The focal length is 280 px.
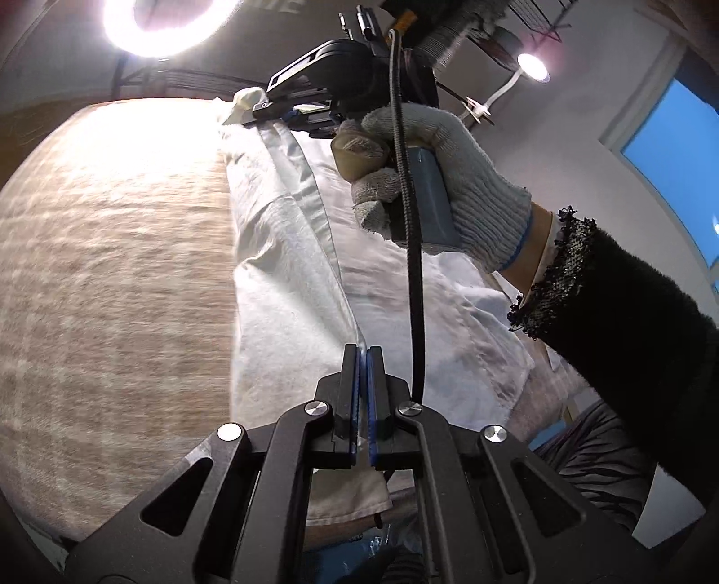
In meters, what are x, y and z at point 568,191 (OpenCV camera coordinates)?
(1.022, -0.474, 1.013)

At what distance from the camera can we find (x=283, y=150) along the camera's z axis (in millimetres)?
211

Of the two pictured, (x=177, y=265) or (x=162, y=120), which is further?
(x=162, y=120)

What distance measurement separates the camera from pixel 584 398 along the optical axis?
87.0cm

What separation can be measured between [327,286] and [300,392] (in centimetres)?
6.1

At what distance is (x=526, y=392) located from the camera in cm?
30.2

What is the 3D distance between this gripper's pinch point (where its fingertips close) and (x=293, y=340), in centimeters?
4.5

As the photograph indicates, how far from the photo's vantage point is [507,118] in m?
1.29

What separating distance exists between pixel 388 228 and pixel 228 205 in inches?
7.01

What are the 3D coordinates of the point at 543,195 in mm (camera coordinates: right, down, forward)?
(942, -471, 1134)

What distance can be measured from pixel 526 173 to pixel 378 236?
137.4 centimetres

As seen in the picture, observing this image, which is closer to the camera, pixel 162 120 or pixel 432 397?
pixel 432 397

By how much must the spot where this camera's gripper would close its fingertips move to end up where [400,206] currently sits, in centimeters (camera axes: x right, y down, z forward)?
(2.6, -8.6, 3.8)

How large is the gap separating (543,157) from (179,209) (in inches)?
62.86

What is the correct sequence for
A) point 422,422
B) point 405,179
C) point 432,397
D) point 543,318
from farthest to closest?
point 432,397 > point 543,318 > point 405,179 > point 422,422

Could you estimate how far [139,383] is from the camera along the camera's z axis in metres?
0.13

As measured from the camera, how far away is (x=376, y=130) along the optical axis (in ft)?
0.53

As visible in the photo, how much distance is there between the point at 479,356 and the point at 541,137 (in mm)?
1504

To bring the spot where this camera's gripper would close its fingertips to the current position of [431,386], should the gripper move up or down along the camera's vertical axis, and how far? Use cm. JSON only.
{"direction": "down", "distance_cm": 5.4}

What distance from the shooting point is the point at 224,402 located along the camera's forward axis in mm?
153

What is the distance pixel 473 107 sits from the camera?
0.87 m

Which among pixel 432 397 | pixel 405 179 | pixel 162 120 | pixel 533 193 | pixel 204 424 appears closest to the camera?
pixel 405 179

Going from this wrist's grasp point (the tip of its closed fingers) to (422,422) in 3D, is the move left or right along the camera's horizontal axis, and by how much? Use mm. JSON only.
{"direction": "right", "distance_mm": 19}

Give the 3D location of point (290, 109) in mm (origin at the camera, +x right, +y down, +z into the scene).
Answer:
(-63, -162, 208)

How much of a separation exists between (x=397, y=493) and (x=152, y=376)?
0.629 ft

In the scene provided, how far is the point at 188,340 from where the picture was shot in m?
0.16

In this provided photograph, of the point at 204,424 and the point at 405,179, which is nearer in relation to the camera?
the point at 405,179
